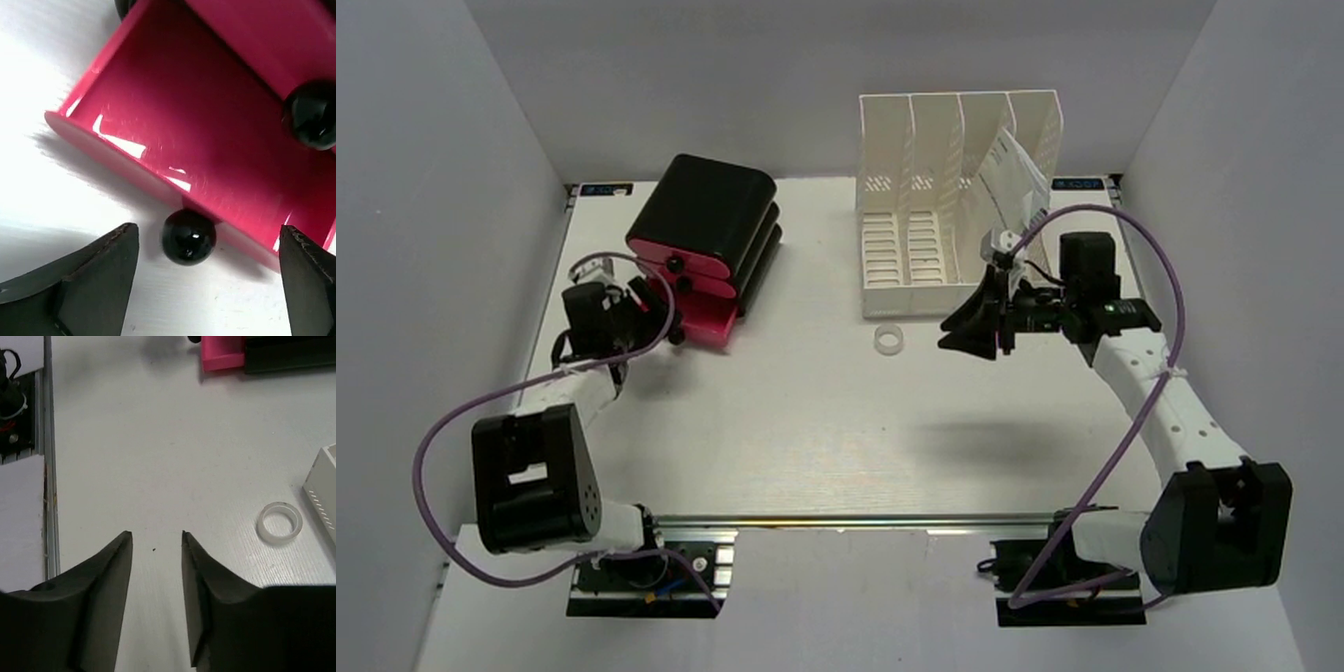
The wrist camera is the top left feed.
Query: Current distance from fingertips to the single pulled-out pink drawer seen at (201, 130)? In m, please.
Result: It measures 0.087 m.
